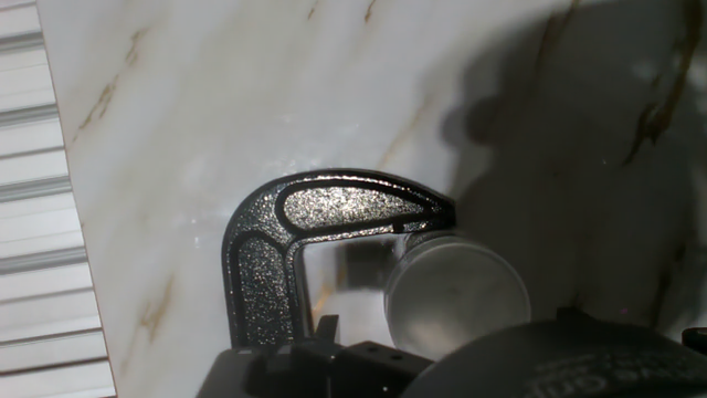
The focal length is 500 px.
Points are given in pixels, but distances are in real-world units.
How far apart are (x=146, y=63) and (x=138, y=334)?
165mm

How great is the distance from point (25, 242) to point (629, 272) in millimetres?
368

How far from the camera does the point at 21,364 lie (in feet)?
1.030

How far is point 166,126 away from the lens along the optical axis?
0.303m

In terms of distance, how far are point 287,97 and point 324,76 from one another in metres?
0.025

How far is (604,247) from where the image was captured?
0.301 meters

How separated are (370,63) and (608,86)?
0.463 feet

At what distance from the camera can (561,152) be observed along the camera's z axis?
0.980 ft

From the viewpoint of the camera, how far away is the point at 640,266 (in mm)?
301

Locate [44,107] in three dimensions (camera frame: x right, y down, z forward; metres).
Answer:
(-0.192, -0.057, 0.304)

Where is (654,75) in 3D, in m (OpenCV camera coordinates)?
(0.173, -0.074, 0.296)

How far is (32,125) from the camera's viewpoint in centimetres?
30.5

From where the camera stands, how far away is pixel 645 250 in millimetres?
300

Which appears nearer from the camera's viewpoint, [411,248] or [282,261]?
[411,248]

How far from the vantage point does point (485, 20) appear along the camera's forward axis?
0.297 m

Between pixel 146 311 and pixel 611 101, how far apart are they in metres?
0.308

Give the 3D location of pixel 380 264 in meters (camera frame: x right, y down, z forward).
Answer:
(0.012, 0.039, 0.304)

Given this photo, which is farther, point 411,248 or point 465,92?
point 465,92

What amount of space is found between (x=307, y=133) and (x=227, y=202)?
0.213ft

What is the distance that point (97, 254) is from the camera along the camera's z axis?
1.010 ft
